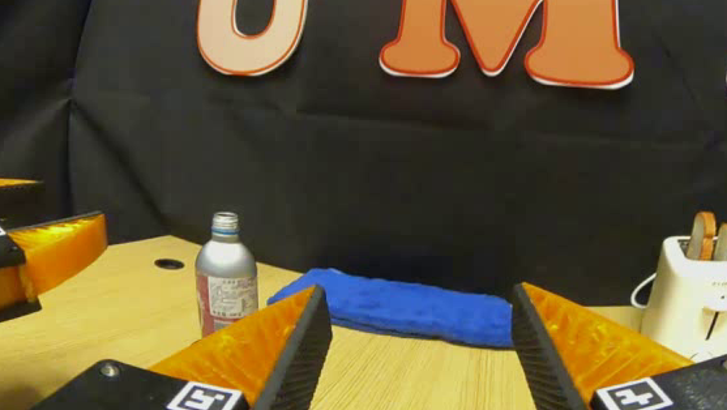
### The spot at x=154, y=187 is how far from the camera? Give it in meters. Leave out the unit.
0.881

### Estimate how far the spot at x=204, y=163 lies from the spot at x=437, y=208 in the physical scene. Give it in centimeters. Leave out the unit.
47.6

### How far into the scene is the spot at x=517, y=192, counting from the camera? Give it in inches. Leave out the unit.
22.6

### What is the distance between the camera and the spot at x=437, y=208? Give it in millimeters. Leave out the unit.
632

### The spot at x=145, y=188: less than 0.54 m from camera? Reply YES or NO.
NO.

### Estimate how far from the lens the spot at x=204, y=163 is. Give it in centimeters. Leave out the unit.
80.0

